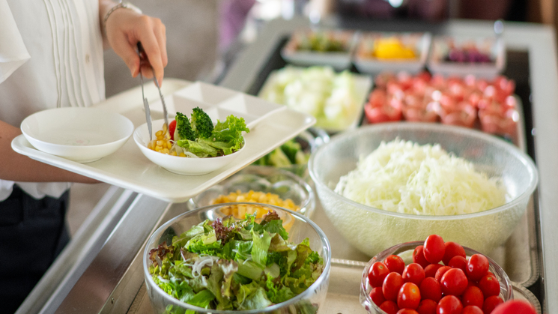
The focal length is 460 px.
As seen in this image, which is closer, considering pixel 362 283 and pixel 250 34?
pixel 362 283

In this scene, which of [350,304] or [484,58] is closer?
[350,304]

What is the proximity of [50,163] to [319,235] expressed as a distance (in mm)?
512

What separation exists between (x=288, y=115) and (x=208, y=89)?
271mm

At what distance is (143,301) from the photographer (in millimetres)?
919

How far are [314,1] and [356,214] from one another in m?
2.43

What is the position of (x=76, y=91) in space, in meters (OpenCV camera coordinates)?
(-0.51, -0.17, 1.16)

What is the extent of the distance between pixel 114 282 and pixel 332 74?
151 centimetres

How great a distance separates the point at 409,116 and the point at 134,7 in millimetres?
1037

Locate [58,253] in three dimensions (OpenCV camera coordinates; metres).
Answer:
(-0.69, 0.30, 1.44)

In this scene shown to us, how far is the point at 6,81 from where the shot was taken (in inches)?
41.8

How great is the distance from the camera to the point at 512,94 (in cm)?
197

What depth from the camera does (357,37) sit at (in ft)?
7.97

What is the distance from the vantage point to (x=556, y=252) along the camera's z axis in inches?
38.0

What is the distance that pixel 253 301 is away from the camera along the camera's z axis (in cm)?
72

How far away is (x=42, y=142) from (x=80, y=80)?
39 centimetres

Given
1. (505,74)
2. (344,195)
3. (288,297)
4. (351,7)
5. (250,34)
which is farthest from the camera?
(250,34)

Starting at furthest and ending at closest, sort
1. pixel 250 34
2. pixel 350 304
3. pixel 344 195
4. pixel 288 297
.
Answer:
pixel 250 34, pixel 344 195, pixel 350 304, pixel 288 297

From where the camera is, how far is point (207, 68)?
5031mm

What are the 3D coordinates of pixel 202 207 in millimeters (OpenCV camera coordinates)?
(-160, 106, 957)

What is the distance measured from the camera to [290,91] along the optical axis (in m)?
1.95

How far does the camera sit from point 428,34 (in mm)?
2410

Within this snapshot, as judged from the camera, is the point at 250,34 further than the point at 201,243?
Yes
